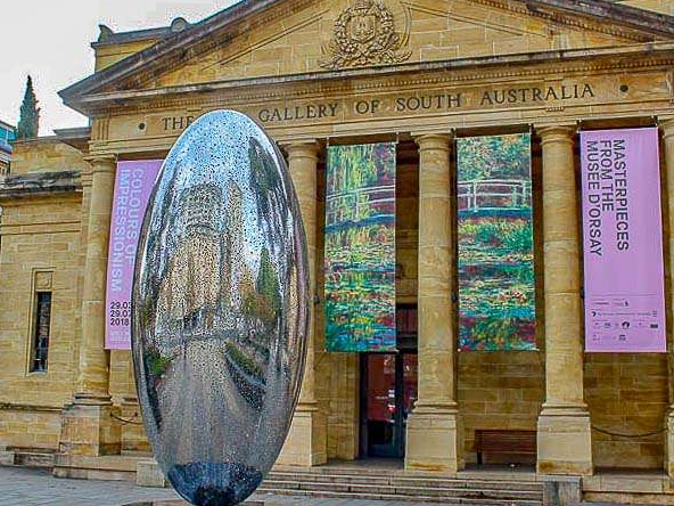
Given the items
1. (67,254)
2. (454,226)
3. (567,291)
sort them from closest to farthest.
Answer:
(567,291) → (454,226) → (67,254)

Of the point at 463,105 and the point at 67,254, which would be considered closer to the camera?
the point at 463,105

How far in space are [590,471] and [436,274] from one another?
471 cm

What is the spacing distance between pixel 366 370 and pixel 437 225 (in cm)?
511

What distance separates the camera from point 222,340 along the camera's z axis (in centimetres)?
840

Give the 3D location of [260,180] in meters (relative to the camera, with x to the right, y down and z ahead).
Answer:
(-0.76, -0.71, 8.96)

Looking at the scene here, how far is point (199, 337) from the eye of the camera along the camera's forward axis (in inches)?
332

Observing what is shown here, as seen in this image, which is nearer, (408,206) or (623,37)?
(623,37)

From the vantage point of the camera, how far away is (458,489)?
55.1ft

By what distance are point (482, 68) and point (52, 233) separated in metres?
13.5

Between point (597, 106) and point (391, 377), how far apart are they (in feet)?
26.2

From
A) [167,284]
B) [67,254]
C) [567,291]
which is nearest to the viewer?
[167,284]

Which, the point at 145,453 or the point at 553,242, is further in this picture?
the point at 145,453

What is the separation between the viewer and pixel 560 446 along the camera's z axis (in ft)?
56.1

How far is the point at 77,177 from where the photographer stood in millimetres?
25797

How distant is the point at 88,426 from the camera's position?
66.4 feet

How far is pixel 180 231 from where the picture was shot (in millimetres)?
8786

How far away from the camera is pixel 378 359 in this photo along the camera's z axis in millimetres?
22194

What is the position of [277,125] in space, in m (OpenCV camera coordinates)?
(-1.33, -2.82, 20.22)

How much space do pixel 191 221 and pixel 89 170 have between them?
15.3 meters

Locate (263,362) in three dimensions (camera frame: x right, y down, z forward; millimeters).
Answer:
(-683, 1020, 8479)

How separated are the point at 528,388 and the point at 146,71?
1148cm

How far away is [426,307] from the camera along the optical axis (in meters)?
18.5
